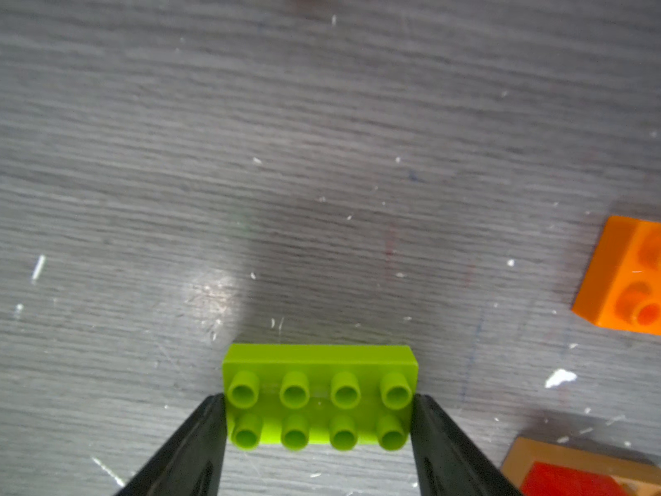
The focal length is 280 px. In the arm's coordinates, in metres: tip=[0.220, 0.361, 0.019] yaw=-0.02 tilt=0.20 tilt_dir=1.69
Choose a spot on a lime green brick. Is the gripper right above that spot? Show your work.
Lime green brick: pixel (319, 385)
Spot straight below the gripper: (329, 407)
Error right in the image ≈ -0.003 m
Error up in the image ≈ 0.011 m
Image right, in the arm's axes = (cos(yaw), sin(yaw)) = (cos(-0.02), sin(-0.02)) = (1.000, -0.020)
Image up, in the arm's axes = (-sin(yaw), cos(yaw)) = (0.020, 1.000)
Move = error right * image right + error up * image up = -0.003 * (1.000, -0.020) + 0.011 * (0.020, 1.000) = (-0.003, 0.011) m
Goal = tip + move = (0.220, 0.361) + (-0.003, 0.011) = (0.217, 0.372) m
Distance to move = sqrt((-0.003)^2 + 0.011^2) = 0.011 m
Lined up (within 0.02 m)? 0.011 < 0.02, so yes
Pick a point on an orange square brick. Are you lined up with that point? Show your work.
Orange square brick: pixel (655, 280)
Spot straight below the gripper: (329, 407)
Error right in the image ≈ 0.094 m
Error up in the image ≈ 0.046 m
Image right, in the arm's axes = (cos(yaw), sin(yaw)) = (cos(-0.02), sin(-0.02)) = (1.000, -0.020)
Image up, in the arm's axes = (-sin(yaw), cos(yaw)) = (0.020, 1.000)
Move = error right * image right + error up * image up = 0.094 * (1.000, -0.020) + 0.046 * (0.020, 1.000) = (0.095, 0.044) m
Goal = tip + move = (0.220, 0.361) + (0.095, 0.044) = (0.315, 0.405) m
Distance to move = sqrt(0.095^2 + 0.044^2) = 0.105 m
Lined up (within 0.02 m)? 0.105 >= 0.02, so no
